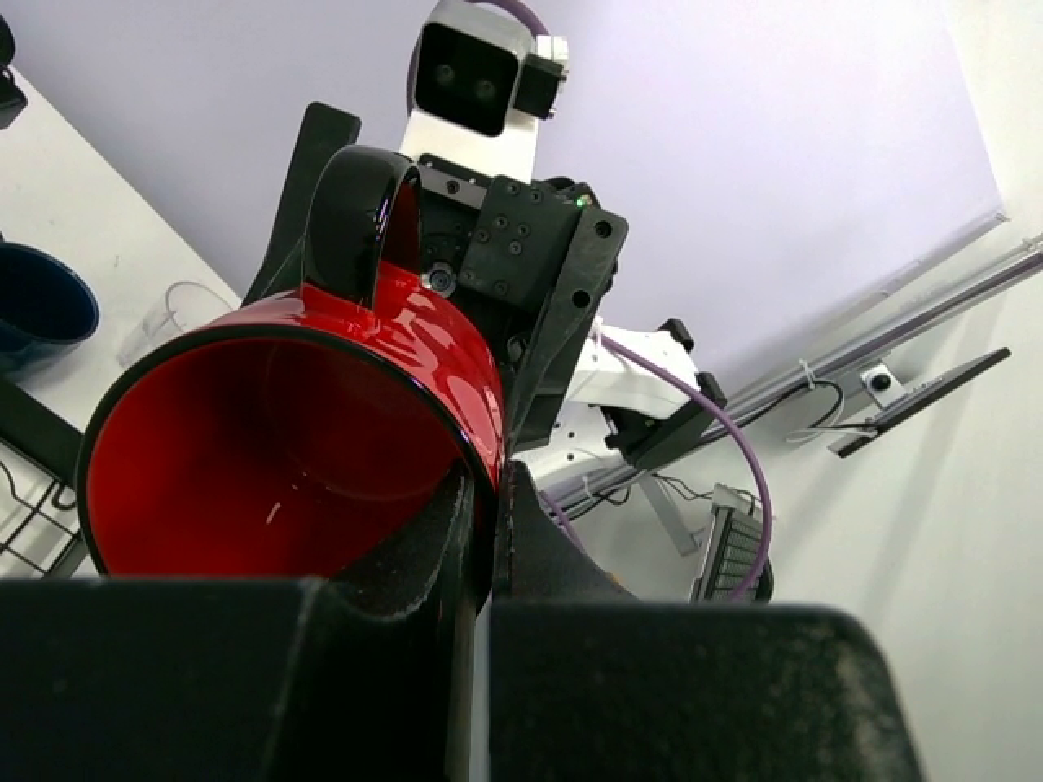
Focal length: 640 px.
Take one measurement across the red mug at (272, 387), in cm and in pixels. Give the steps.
True size ≈ 8.8 cm
Edge pixels: (80, 465), (461, 312)
Apparent size = sqrt((461 - 80)^2 + (465 - 312)^2) = 411 px
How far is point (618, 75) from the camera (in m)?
0.743
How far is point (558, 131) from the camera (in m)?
0.772
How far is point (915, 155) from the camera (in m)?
0.796
